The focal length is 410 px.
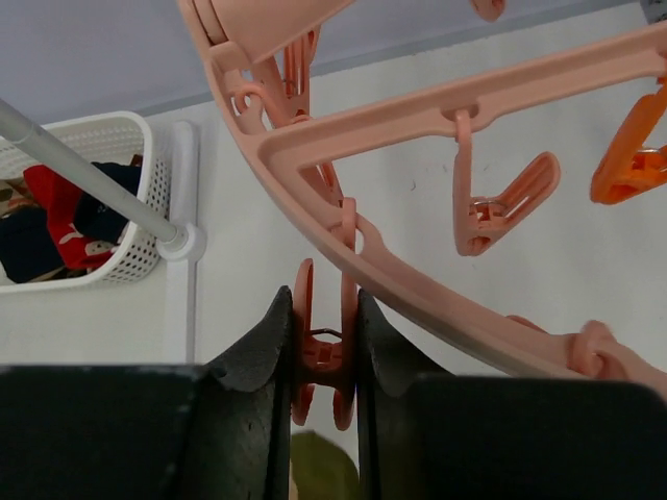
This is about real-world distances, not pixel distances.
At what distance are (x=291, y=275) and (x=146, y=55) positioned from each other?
1.269 feet

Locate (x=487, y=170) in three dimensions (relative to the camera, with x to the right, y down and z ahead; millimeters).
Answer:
(175, -91, 468)

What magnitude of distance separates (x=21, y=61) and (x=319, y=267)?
527mm

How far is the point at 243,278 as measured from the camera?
0.50 meters

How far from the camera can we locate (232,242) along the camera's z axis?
524 millimetres

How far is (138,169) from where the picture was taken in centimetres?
54.5

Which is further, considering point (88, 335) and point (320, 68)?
point (320, 68)

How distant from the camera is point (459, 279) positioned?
436mm

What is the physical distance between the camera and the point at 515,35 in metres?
0.52

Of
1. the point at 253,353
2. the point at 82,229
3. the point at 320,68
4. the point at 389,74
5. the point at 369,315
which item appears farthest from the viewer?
the point at 320,68

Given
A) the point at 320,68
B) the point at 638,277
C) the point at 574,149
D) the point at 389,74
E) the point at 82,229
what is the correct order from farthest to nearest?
1. the point at 320,68
2. the point at 389,74
3. the point at 82,229
4. the point at 574,149
5. the point at 638,277

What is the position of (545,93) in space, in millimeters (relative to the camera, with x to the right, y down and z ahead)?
(51, -38, 97)

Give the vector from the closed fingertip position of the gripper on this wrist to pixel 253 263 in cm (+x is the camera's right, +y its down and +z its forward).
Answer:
(-9.8, -0.1, 35.6)

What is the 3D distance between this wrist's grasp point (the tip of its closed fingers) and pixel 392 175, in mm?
372

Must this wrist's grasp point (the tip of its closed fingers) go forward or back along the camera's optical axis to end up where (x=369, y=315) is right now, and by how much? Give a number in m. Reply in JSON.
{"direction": "back", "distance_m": 0.034}

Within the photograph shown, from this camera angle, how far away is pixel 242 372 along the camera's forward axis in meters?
0.08

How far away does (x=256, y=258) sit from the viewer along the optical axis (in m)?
0.51

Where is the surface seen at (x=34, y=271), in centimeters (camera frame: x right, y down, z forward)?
(-36.1, 2.6, 48.5)

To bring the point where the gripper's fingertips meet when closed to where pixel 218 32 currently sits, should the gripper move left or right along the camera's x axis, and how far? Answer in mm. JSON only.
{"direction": "left", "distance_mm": 32}

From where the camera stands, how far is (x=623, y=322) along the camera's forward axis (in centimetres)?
38.3

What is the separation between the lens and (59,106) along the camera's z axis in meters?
0.66

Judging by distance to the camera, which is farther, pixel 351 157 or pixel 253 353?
pixel 351 157

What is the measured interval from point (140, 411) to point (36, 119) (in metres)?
0.85

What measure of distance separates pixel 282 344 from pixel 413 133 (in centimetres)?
6.1

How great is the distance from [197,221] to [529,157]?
42.1 centimetres

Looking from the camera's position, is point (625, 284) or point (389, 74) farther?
point (389, 74)

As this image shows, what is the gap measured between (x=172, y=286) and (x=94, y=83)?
0.37 metres
